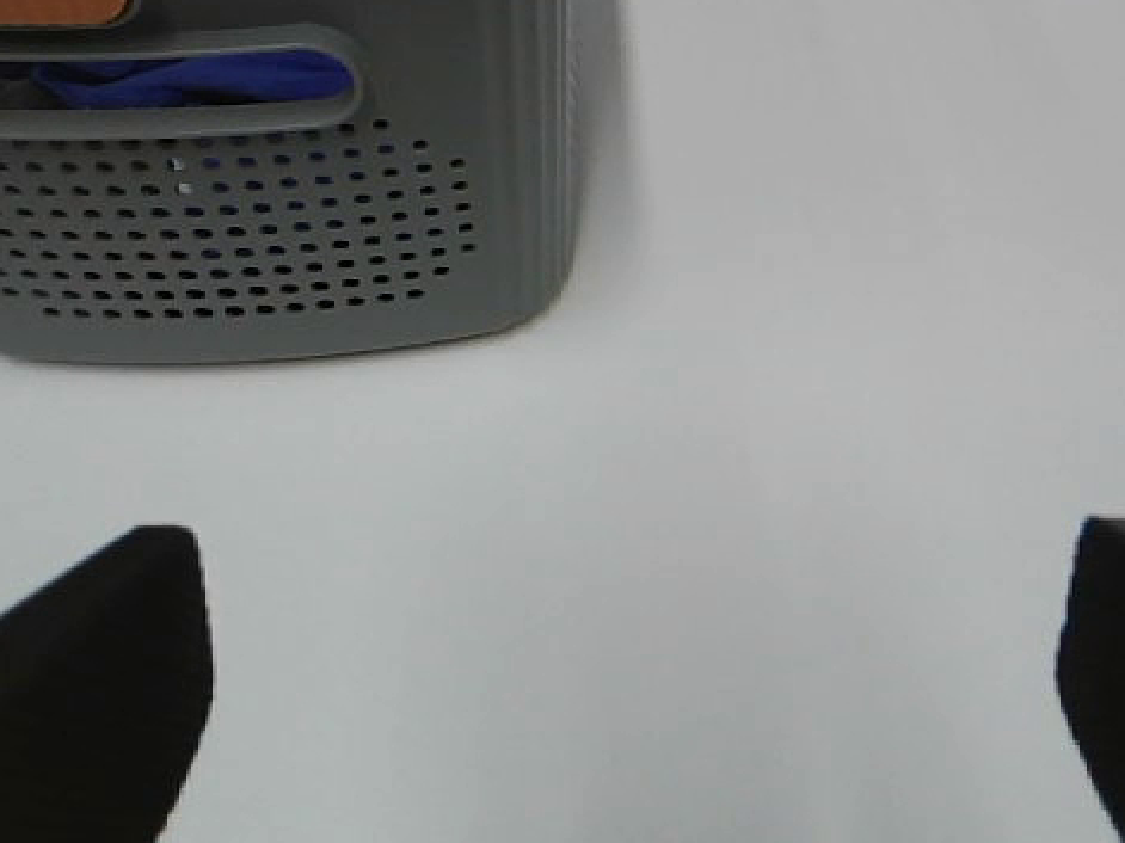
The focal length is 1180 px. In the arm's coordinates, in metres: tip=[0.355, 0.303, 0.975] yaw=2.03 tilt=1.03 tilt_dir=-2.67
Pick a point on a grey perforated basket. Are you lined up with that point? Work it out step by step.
Grey perforated basket: pixel (237, 220)
Where the gripper would land, going straight down: below the picture
Gap right in the picture: about -0.125 m
Gap up in the picture: about 0.203 m
Picture right, in the arm's axes = (cos(yaw), sin(yaw)) = (cos(2.03), sin(2.03)) = (-0.443, 0.896)
Picture up, in the arm's axes = (-sin(yaw), cos(yaw)) = (-0.896, -0.443)
Move = gap right * picture right + gap up * picture up = -0.125 * (-0.443, 0.896) + 0.203 * (-0.896, -0.443) = (-0.127, -0.202) m
Target = tip + move = (0.355, 0.303) + (-0.127, -0.202) = (0.228, 0.101) m
Distance to move = sqrt((-0.127)^2 + (-0.202)^2) = 0.239 m
Lined up (within 0.02 m)? 0.239 >= 0.02, so no
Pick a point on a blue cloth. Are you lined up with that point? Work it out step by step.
Blue cloth: pixel (237, 80)
Where the gripper would land, going straight down: below the picture
Gap right in the picture: about -0.115 m
Gap up in the picture: about 0.213 m
Picture right, in the arm's axes = (cos(yaw), sin(yaw)) = (cos(2.03), sin(2.03)) = (-0.443, 0.896)
Picture up, in the arm's axes = (-sin(yaw), cos(yaw)) = (-0.896, -0.443)
Move = gap right * picture right + gap up * picture up = -0.115 * (-0.443, 0.896) + 0.213 * (-0.896, -0.443) = (-0.140, -0.197) m
Target = tip + move = (0.355, 0.303) + (-0.140, -0.197) = (0.215, 0.106) m
Distance to move = sqrt((-0.140)^2 + (-0.197)^2) = 0.242 m
Lined up (within 0.02 m)? 0.242 >= 0.02, so no
